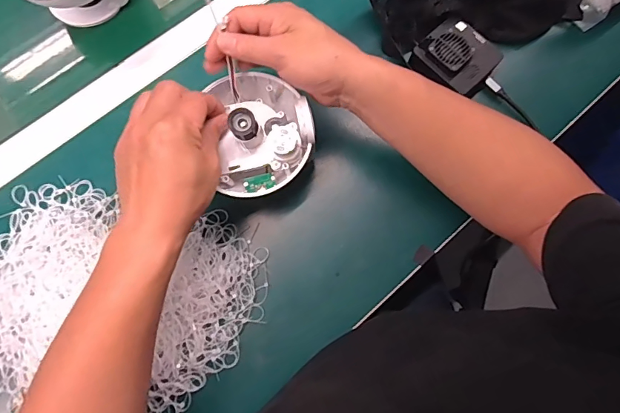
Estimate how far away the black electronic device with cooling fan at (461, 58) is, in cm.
48.0
